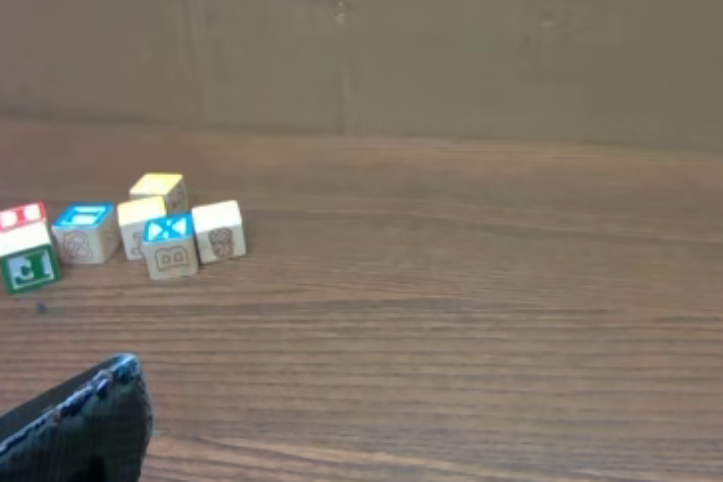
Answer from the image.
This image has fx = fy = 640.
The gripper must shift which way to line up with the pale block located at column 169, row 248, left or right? left
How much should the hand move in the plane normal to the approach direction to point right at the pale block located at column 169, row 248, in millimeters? 188 mm left / 157 mm down
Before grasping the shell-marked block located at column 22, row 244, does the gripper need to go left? yes
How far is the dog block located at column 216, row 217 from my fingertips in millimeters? approx. 383 mm
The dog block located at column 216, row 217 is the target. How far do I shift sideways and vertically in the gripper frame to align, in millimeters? 166 mm left / 150 mm down
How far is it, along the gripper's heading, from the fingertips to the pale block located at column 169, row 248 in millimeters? approx. 280 mm
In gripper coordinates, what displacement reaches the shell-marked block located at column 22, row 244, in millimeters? 277 mm left / 149 mm down / 271 mm forward
